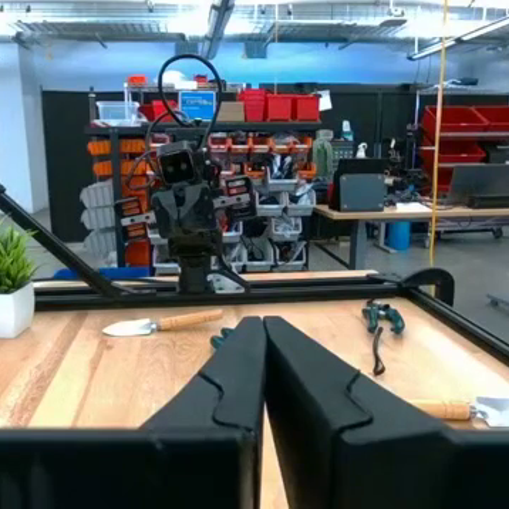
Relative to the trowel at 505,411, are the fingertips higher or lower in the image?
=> higher
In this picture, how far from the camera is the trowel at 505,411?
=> 0.443 metres
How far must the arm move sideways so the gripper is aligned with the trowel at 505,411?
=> 0.267 metres to the right
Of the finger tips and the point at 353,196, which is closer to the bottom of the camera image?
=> the finger tips
